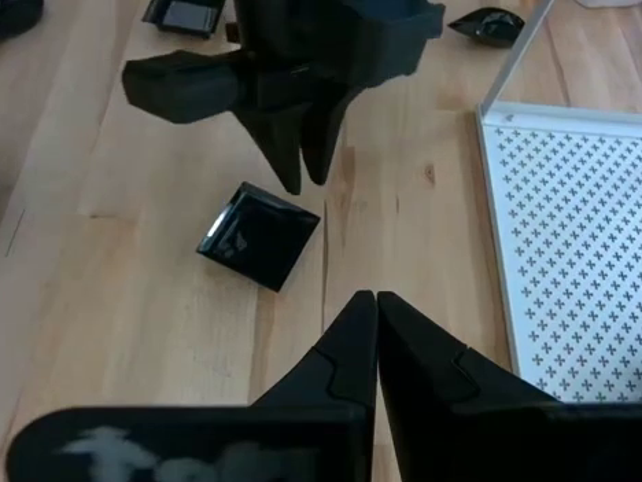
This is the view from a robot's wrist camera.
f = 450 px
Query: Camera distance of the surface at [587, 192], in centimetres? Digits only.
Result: 35.5
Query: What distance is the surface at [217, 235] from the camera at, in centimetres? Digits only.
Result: 30.3
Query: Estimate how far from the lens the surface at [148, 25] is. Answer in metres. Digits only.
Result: 0.401
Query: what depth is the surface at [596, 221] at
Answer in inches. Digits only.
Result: 13.5
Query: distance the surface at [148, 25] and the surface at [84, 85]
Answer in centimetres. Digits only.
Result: 8.4
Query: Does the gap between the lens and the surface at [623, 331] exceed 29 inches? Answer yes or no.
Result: No
